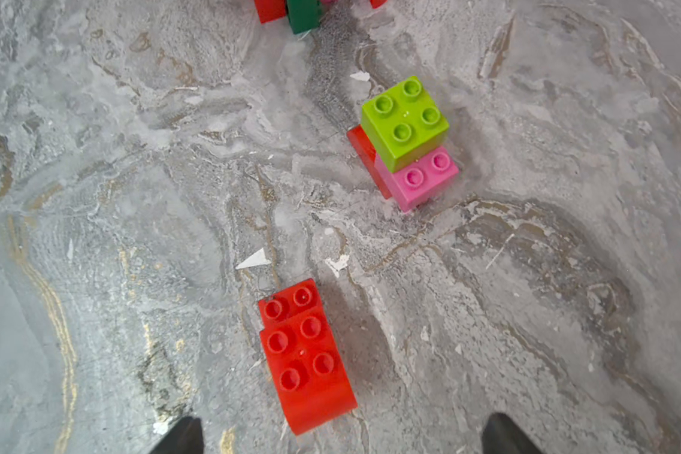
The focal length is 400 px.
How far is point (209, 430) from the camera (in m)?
0.212
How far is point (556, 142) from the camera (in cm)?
25.3
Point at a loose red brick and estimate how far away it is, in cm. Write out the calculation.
Position in the image: (305, 353)
Opposite edges: (269, 369), (337, 345)
Size in the image = sqrt((337 - 269)^2 + (369 - 345)^2) = 72 px
Actual size: about 3.2 cm
Depth = focal length * actual size / size in the image = 400 * 3.2 / 72 = 17.8 cm
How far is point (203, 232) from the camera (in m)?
0.241
